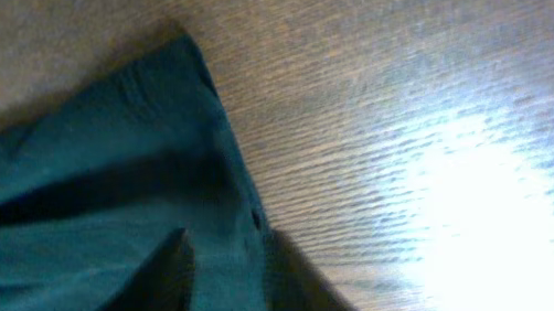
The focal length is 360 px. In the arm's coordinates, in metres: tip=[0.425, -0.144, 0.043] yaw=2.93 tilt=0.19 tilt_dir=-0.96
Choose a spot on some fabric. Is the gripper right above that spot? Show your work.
Fabric: pixel (23, 223)
Where the gripper would land: (245, 170)
Error right in the image ≈ -0.102 m
Error up in the image ≈ -0.035 m
Image right, in the arm's axes = (cos(yaw), sin(yaw)) = (cos(2.93), sin(2.93)) = (-0.978, 0.210)
Image up, in the arm's axes = (-sin(yaw), cos(yaw)) = (-0.210, -0.978)
Move = error right · image right + error up · image up = -0.102 · (-0.978, 0.210) + (-0.035) · (-0.210, -0.978) = (0.107, 0.013) m
New position = tip + move = (0.425, -0.144) + (0.107, 0.013) = (0.532, -0.131) m
Length of the move = √(0.107² + 0.013²) = 0.108 m
Lined up (within 0.02 m)? 0.108 ≥ 0.02, so no
